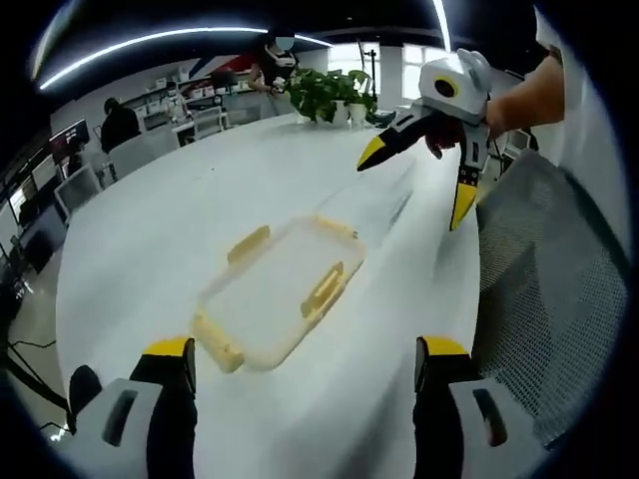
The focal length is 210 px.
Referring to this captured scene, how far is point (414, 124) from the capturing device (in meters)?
0.208

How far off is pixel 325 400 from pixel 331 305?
0.285 ft

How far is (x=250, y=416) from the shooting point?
111 millimetres

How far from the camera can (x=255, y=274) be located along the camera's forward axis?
0.219 m

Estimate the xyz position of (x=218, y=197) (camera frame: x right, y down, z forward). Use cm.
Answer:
(-18.2, -8.4, 36.2)

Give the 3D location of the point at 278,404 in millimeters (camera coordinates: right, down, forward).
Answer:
(-28, 120, 121)

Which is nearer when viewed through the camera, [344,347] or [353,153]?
[344,347]

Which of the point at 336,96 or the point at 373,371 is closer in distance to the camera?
the point at 373,371

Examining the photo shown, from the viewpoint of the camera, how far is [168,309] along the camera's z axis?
0.180m

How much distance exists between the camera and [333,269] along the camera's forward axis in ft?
0.587

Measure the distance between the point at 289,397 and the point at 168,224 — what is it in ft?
1.094

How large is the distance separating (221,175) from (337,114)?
0.583 m

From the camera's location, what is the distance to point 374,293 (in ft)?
0.646

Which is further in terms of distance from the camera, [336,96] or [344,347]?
[336,96]

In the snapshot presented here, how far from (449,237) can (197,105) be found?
5.473 m

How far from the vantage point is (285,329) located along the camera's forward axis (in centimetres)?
17.0

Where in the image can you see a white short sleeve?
[564, 45]

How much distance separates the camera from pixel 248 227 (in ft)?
0.935
